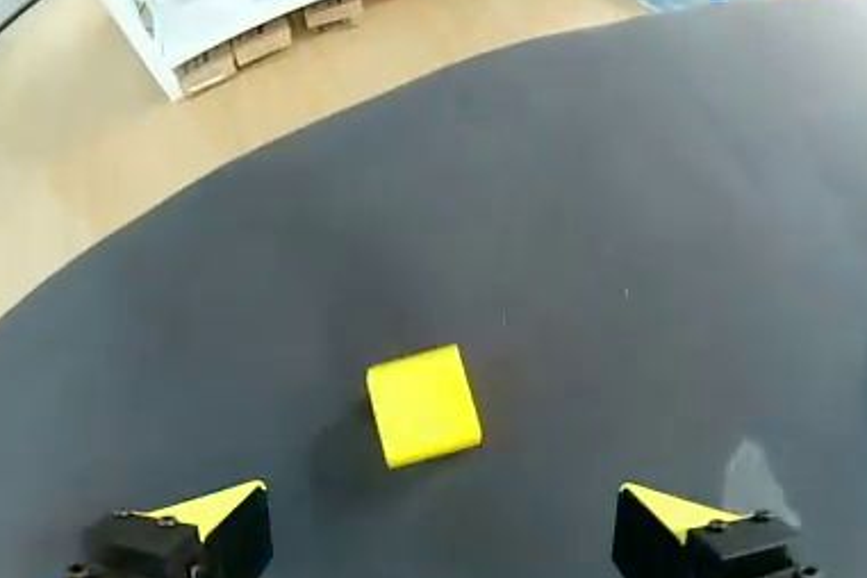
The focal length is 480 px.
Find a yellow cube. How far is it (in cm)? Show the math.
Pixel: (426, 415)
Edges: (409, 358), (436, 456)
Span in the image = √((436 - 409)² + (456 - 358)²) = 102 px
Physical span ≈ 3.2 cm
Depth = focal length × physical span / span in the image = 480 × 3.2 / 102 = 15.1 cm
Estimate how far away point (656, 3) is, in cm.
119.3
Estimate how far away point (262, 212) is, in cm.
20.0
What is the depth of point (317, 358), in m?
0.180
